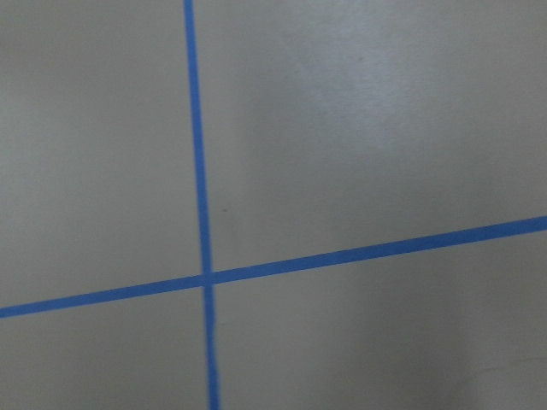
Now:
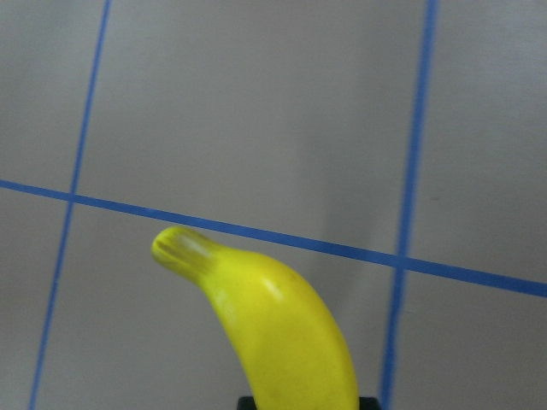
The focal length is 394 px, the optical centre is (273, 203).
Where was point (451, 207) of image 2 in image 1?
[171, 224]
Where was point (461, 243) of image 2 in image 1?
[184, 252]
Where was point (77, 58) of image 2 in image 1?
out of view
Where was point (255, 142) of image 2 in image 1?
[0, 217]
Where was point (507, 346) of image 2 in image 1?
[238, 329]
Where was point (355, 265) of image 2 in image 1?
[106, 303]
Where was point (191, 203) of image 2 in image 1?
out of view
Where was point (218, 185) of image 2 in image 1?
out of view
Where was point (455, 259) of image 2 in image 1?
[183, 268]
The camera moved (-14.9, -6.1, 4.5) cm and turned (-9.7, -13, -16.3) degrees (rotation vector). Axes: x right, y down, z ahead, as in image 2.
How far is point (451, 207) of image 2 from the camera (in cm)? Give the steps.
Same point in image 1: (171, 224)
Lens distortion: small
Without the rotation = (171, 224) rotated by (9.7, 13, 16.3) degrees = (269, 142)
Parallax in x = 269 - 451 = -182 px
Pixels from centre = 269 - 273 = -4 px
Depth = (focal length · move right - pixels from centre · move ahead) / parallax = (394 · (-14.9) - (-4) · 4.5) / (-182) = (-5870.6 - (-18)) / (-182) = -5852.6 / (-182) = 32.2 cm
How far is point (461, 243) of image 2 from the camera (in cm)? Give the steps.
Same point in image 1: (184, 252)
Lens distortion: small
Without the rotation = (184, 252) rotated by (9.7, 13, 16.3) degrees = (274, 172)
Parallax in x = 274 - 461 = -187 px
Pixels from centre = 274 - 273 = 1 px
Depth = (focal length · move right - pixels from centre · move ahead) / parallax = (394 · (-14.9) - 1 · 4.5) / (-187) = (-5870.6 - 4.5) / (-187) = -5875.1 / (-187) = 31.4 cm
